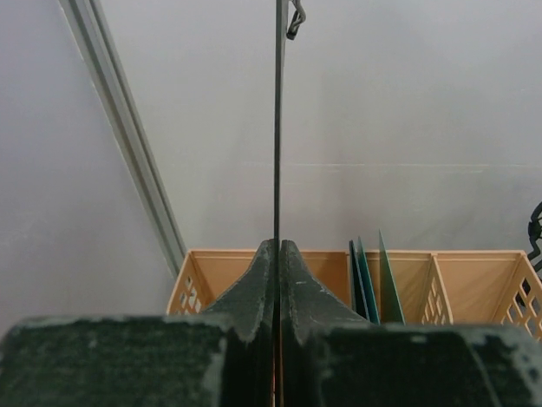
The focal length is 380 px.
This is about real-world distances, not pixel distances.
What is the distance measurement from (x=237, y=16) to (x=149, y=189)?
0.30 m

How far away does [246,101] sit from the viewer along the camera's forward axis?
501mm

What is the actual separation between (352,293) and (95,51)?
0.41 meters

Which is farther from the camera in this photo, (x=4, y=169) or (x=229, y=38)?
(x=229, y=38)

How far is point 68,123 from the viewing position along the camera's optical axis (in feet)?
1.45

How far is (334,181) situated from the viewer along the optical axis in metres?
0.56

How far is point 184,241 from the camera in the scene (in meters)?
0.70

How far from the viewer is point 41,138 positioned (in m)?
0.40

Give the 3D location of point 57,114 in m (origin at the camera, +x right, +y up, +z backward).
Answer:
(-0.239, 0.100, -0.427)

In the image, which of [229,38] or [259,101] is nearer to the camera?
[229,38]

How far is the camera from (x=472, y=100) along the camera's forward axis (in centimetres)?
45.4

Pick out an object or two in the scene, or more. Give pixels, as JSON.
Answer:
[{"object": "thin black board", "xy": [278, 124]}, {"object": "orange file rack", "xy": [396, 272]}]

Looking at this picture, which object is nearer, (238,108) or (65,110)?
(65,110)

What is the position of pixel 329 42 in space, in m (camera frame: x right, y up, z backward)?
(0.068, 0.189, -0.436)

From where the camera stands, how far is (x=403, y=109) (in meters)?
0.48

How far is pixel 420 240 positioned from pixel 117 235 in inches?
18.50

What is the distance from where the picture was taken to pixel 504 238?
58.1cm

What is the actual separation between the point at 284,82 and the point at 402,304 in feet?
0.98
